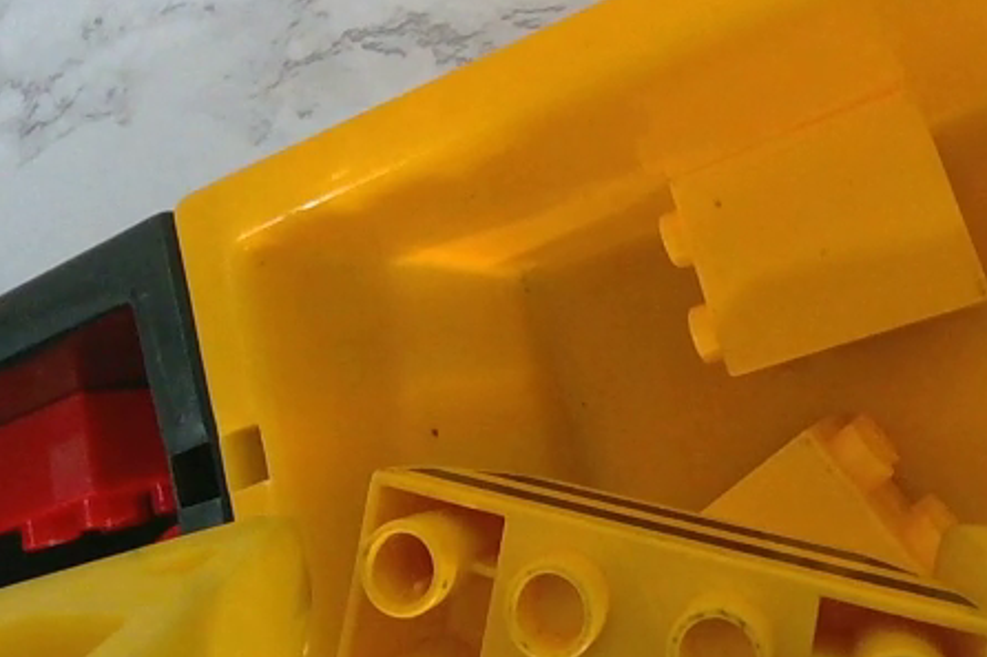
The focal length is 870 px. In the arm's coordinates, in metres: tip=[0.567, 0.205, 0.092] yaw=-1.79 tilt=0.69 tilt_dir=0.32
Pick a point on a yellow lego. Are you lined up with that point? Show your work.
Yellow lego: pixel (660, 635)
Spot straight below the gripper: (620, 569)
Error right in the image ≈ 0.010 m
Error up in the image ≈ -0.003 m
Image right, in the arm's axes = (cos(yaw), sin(yaw)) = (cos(-1.79), sin(-1.79)) = (-0.217, -0.976)
Image up, in the arm's axes = (-sin(yaw), cos(yaw)) = (0.976, -0.217)
Move = error right × image right + error up × image up = 0.010 × (-0.217, -0.976) + (-0.003) × (0.976, -0.217) = (-0.005, -0.009) m
Goal = tip + move = (0.567, 0.205) + (-0.005, -0.009) = (0.562, 0.196) m
Length of the move = √((-0.005)² + (-0.009)²) = 0.010 m
Lined up (within 0.02 m)? 0.010 < 0.02, so yes
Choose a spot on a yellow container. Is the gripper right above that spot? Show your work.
Yellow container: pixel (574, 67)
Spot straight below the gripper: (620, 569)
Error right in the image ≈ -0.003 m
Error up in the image ≈ 0.054 m
Image right, in the arm's axes = (cos(yaw), sin(yaw)) = (cos(-1.79), sin(-1.79)) = (-0.217, -0.976)
Image up, in the arm's axes = (-sin(yaw), cos(yaw)) = (0.976, -0.217)
Move = error right × image right + error up × image up = -0.003 × (-0.217, -0.976) + 0.054 × (0.976, -0.217) = (0.053, -0.009) m
Goal = tip + move = (0.567, 0.205) + (0.053, -0.009) = (0.620, 0.196) m
Length of the move = √(0.053² + (-0.009)²) = 0.054 m
Lined up (within 0.02 m)? 0.054 ≥ 0.02, so no
